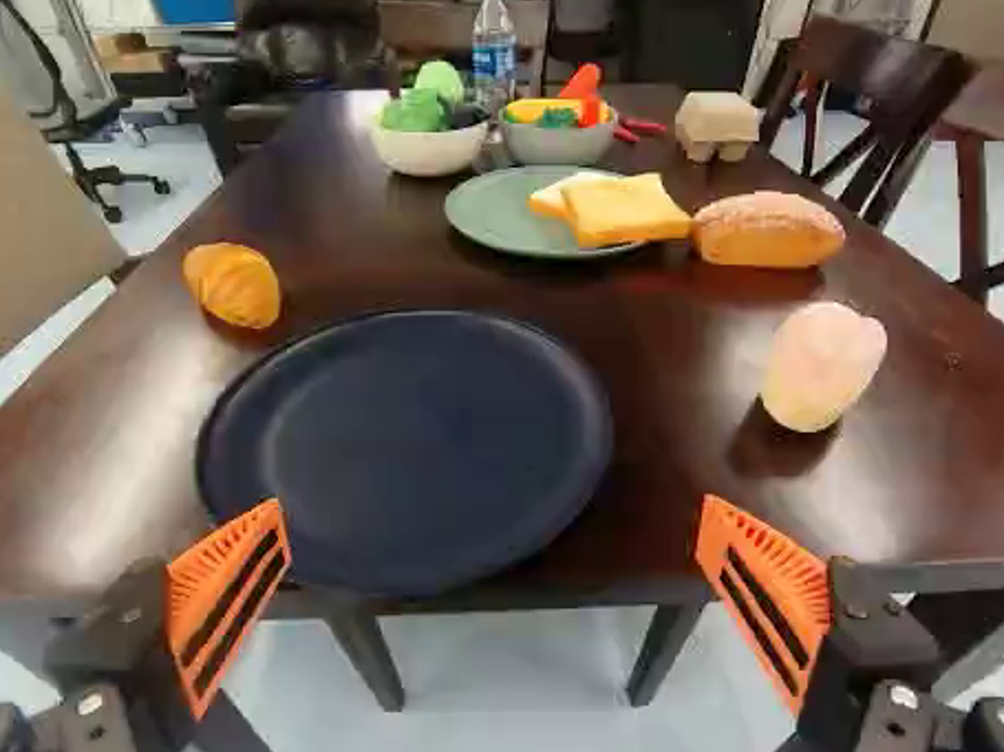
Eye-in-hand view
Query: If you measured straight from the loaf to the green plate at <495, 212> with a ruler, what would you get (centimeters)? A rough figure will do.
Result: 28
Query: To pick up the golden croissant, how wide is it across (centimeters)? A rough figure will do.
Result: 7
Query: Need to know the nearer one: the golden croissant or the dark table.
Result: dark table
